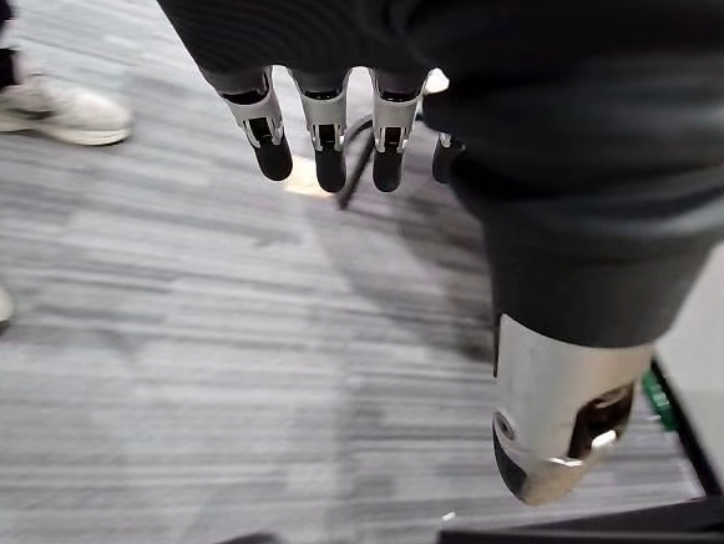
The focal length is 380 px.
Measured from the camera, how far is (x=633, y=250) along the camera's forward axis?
56 mm

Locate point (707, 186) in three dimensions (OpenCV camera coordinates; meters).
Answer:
(0.050, -0.012, 0.053)

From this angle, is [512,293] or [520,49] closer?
[520,49]

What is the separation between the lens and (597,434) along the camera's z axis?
0.083 m

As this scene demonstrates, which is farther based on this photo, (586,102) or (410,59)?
(410,59)

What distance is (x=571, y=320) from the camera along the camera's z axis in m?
0.067

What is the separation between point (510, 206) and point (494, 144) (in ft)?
0.035

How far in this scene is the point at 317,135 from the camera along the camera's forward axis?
167 mm

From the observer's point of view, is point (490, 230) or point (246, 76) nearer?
point (490, 230)

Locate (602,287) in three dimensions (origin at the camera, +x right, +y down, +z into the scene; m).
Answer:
(0.040, 0.003, 0.062)

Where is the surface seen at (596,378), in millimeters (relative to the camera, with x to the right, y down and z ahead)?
(46, 21, 72)

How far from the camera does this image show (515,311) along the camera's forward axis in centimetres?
7.5

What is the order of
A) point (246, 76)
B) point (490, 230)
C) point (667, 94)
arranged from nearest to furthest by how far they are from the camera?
1. point (667, 94)
2. point (490, 230)
3. point (246, 76)

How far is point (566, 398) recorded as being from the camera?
0.252 ft

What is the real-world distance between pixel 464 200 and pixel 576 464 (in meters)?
0.070

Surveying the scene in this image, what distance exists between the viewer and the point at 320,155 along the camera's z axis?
0.601 ft

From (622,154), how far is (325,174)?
169 millimetres

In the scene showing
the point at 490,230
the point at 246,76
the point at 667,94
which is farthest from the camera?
the point at 246,76

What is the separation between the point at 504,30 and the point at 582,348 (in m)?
0.055

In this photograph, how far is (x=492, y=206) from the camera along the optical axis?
0.064 metres

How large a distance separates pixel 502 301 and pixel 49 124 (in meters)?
0.934

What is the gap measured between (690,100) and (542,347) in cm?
4.6

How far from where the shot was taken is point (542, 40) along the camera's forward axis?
0.046m
